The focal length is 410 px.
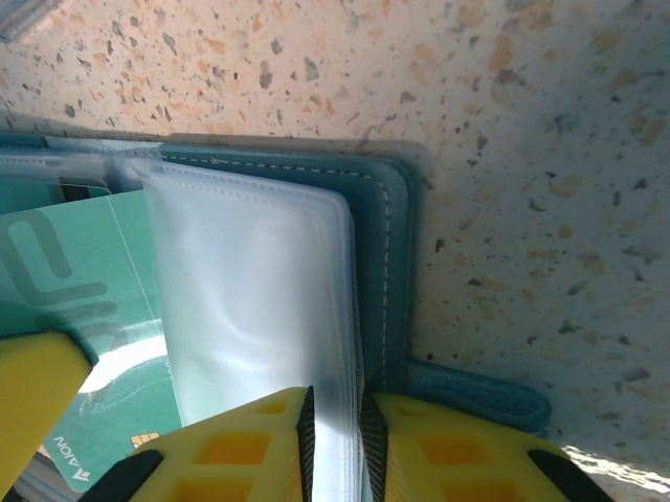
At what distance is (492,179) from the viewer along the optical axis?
64 mm

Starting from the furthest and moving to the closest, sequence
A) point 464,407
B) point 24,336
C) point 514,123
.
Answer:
point 24,336, point 464,407, point 514,123

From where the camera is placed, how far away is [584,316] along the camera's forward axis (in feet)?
0.22

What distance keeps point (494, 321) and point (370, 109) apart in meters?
0.04

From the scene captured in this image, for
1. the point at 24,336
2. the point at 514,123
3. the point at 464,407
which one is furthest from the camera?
the point at 24,336

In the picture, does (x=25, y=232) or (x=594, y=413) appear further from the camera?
(x=25, y=232)

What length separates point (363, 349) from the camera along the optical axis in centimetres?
8.6

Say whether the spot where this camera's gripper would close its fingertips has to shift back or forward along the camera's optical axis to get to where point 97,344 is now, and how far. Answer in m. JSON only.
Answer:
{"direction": "forward", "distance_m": 0.017}

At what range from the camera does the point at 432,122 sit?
0.07 m

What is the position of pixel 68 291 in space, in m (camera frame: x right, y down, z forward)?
(-0.067, 0.009, 0.102)

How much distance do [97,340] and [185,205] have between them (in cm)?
4.9

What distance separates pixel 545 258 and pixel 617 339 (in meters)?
0.02

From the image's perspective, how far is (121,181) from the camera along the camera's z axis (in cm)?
10.1

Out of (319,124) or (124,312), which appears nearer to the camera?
(319,124)

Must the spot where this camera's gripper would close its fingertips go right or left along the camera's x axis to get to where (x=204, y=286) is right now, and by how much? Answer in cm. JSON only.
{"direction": "left", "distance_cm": 3.3}

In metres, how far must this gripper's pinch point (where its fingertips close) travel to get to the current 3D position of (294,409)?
0.02

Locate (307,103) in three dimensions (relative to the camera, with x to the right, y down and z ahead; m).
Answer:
(-0.005, -0.027, 0.073)

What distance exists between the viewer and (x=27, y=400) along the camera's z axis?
96 millimetres

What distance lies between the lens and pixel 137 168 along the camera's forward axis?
97mm

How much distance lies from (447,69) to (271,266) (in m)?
0.05

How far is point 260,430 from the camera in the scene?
69 mm

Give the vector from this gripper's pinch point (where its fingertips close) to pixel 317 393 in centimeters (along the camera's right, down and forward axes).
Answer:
(-0.6, -0.2, 0.2)

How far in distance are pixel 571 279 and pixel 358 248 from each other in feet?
0.12

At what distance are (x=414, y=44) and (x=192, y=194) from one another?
55 millimetres

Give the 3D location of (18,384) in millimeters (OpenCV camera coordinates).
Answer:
(-74, 30, 95)

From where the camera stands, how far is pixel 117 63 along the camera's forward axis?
3.55 inches

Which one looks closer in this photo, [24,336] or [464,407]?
[464,407]
